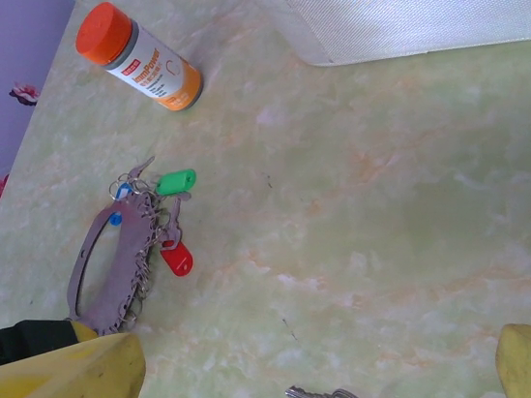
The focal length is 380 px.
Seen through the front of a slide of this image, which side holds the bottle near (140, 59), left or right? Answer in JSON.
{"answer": "left"}

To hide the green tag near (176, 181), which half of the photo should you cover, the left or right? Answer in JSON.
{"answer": "left"}

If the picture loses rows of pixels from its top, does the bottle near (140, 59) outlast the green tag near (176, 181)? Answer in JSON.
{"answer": "no"}

